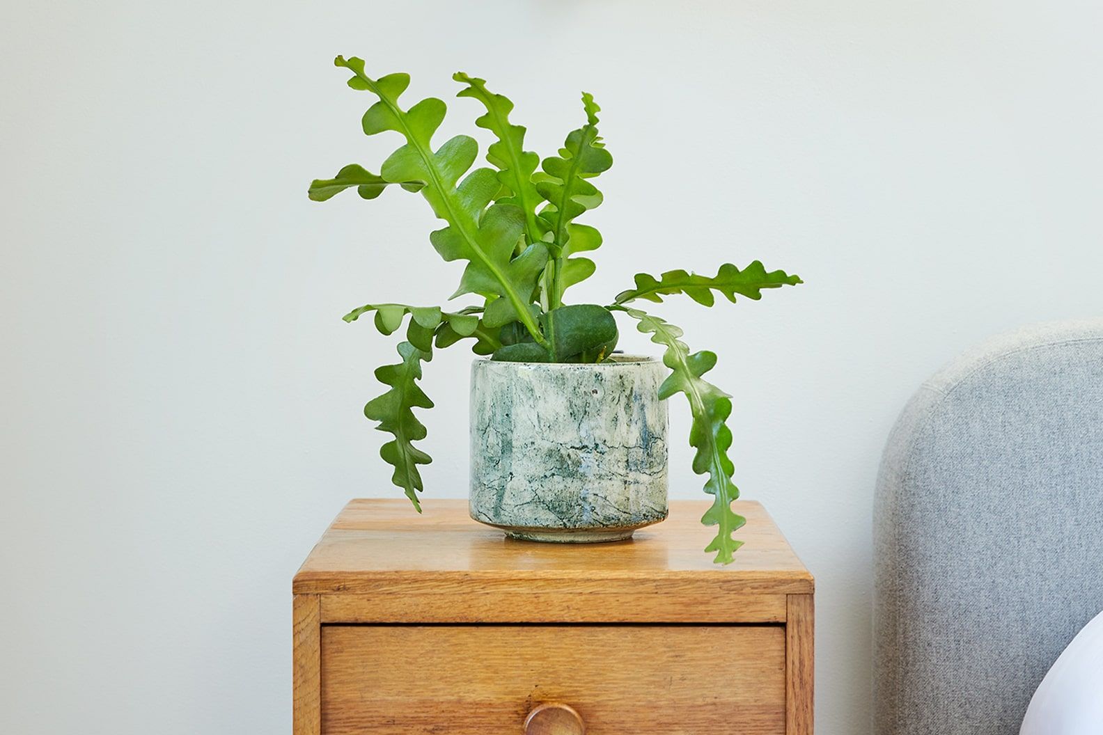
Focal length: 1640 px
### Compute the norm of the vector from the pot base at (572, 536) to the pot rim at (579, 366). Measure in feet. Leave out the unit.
0.4

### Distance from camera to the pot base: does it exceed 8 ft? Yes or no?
No.

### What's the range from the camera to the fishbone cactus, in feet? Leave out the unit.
4.0

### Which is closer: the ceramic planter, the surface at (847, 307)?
ceramic planter

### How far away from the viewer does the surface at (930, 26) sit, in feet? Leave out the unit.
5.0

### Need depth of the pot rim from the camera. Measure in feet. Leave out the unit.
4.1

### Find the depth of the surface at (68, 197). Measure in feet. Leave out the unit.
5.0

